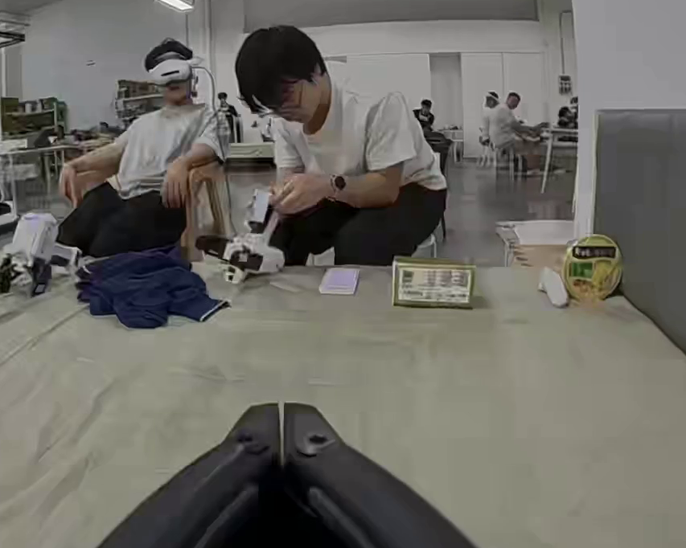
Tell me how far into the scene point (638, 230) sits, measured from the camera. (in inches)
30.6 in
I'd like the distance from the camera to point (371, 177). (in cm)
116.3 cm
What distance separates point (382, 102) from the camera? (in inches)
43.8 in
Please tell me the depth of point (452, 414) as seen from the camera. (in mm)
549 mm
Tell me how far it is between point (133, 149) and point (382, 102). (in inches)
41.7 in
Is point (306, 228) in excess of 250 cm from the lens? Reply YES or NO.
NO
